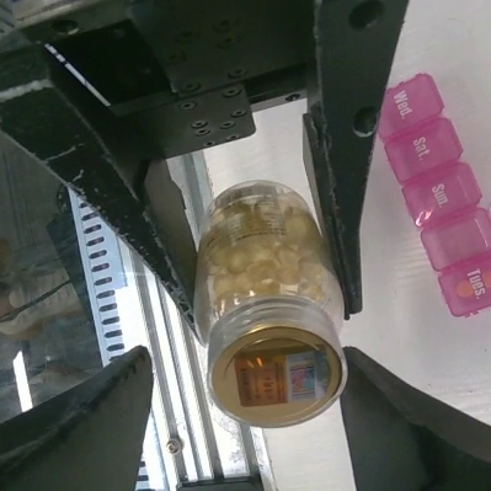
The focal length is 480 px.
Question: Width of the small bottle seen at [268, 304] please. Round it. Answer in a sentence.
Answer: Measured across, the small bottle seen at [268, 304] comes to 5 cm.

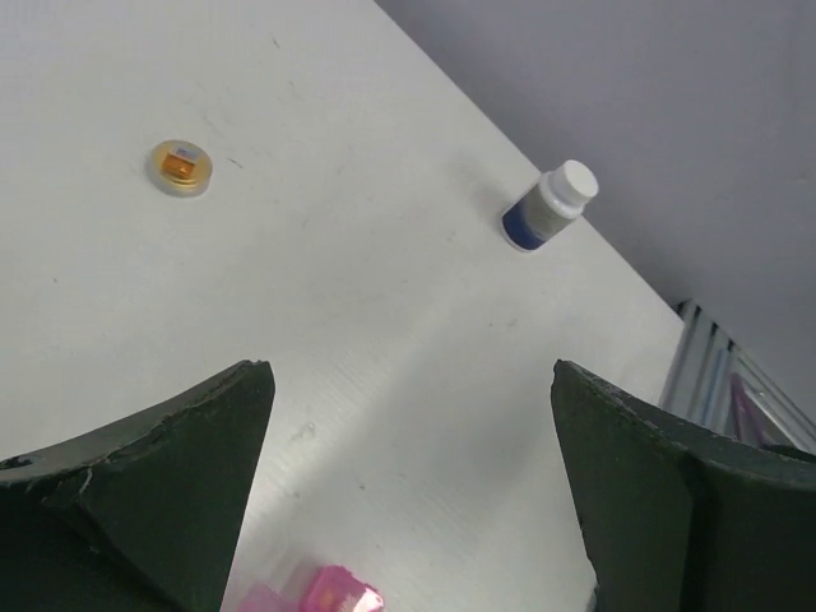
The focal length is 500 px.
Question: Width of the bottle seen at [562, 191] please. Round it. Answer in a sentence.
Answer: Measured across, the bottle seen at [562, 191] comes to 5 cm.

